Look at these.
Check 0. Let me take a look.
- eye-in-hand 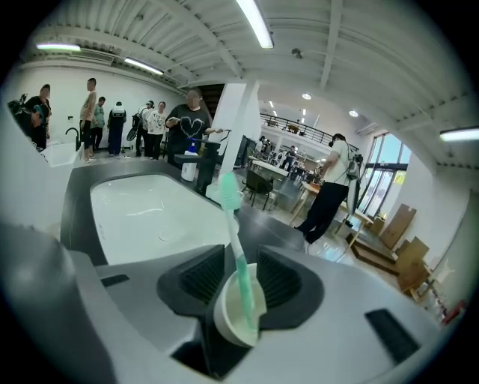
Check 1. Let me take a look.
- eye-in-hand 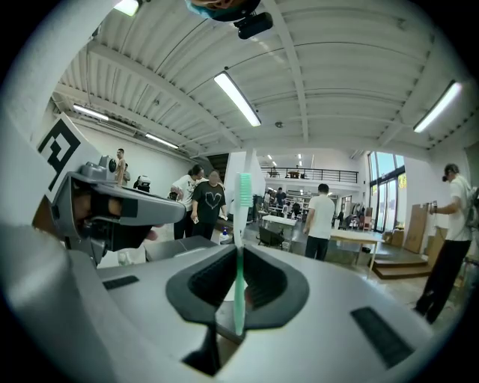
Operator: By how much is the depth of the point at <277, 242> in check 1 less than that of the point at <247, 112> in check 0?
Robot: 0.40 m
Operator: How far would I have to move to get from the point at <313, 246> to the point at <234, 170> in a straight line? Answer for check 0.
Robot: 2.30 m
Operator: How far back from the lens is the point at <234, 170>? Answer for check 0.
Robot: 2.81 m
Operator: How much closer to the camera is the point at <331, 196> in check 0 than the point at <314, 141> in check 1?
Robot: 1.09 m
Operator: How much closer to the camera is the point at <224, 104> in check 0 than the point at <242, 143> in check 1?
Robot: 0.79 m
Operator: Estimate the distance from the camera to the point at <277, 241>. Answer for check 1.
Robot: 1.75 m
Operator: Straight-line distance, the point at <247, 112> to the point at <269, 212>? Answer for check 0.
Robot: 2.11 m
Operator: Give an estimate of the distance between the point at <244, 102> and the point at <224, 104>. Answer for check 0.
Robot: 0.69 m
